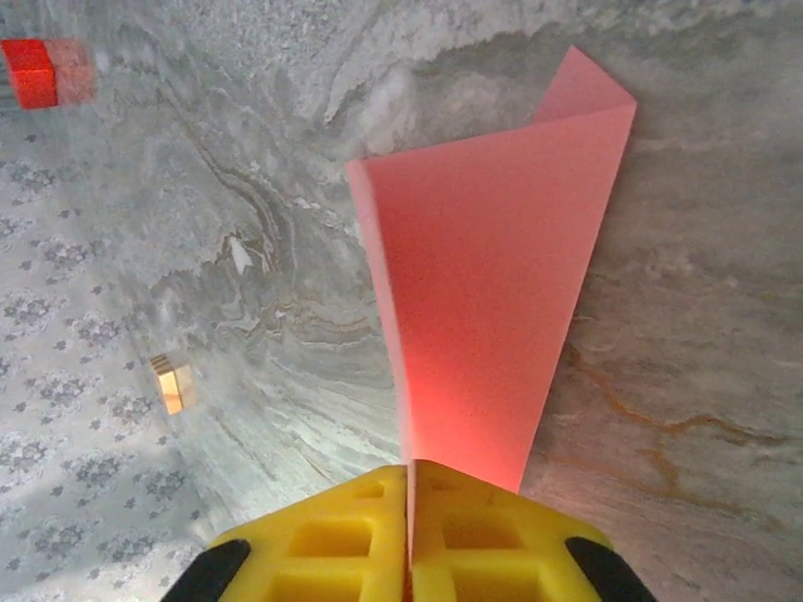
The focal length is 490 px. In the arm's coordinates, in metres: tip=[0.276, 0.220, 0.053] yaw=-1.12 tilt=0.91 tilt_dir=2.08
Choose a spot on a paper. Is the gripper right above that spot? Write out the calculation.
Paper: pixel (489, 289)
Going straight down, the gripper lands at: (522, 412)
Gap right in the image: about -0.008 m
Gap up in the image: about 0.030 m
Image right, in the arm's axes = (cos(yaw), sin(yaw)) = (cos(-1.12), sin(-1.12)) = (0.436, -0.900)
Image up, in the arm's axes = (-sin(yaw), cos(yaw)) = (0.900, 0.436)
Move = gap right * image right + gap up * image up = -0.008 * (0.436, -0.900) + 0.030 * (0.900, 0.436) = (0.024, 0.020) m
Goal = tip + move = (0.276, 0.220) + (0.024, 0.020) = (0.300, 0.240) m
Distance to move = sqrt(0.024^2 + 0.020^2) = 0.031 m
Lined up (within 0.02 m)? 0.031 >= 0.02, so no
